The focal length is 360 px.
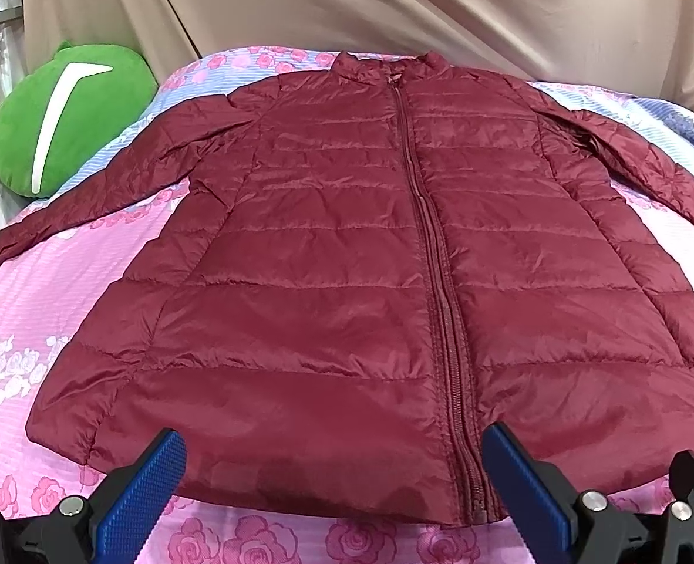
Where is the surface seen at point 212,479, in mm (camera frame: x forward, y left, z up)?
(133, 59, -86)

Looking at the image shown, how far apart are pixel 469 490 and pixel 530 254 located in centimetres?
18.1

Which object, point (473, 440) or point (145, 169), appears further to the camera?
point (145, 169)

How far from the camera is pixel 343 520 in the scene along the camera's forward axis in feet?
0.465

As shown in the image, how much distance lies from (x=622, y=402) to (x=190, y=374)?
0.234 m

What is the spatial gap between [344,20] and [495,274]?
543mm

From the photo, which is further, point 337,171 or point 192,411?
point 337,171

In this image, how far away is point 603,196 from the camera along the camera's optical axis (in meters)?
0.313

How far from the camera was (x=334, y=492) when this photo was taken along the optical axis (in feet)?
0.419

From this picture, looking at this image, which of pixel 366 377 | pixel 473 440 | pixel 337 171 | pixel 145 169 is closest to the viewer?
pixel 473 440

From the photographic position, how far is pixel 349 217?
28.1 cm

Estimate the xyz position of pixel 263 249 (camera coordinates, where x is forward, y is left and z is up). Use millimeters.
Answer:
(256, 60, 24)

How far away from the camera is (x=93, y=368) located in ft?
0.600

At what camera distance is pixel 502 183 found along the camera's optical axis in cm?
33.0

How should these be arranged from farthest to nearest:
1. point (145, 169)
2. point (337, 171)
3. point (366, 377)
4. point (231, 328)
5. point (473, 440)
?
1. point (145, 169)
2. point (337, 171)
3. point (231, 328)
4. point (366, 377)
5. point (473, 440)

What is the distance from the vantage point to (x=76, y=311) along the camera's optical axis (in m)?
0.254

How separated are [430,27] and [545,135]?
0.949ft

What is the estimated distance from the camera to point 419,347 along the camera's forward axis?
183 mm

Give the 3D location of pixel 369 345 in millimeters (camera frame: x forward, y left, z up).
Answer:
(185, -12, -33)

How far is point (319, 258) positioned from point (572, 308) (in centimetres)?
17.3

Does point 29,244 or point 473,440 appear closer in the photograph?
point 473,440

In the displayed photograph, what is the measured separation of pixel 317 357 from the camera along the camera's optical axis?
182 mm

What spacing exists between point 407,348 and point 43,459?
0.247 m
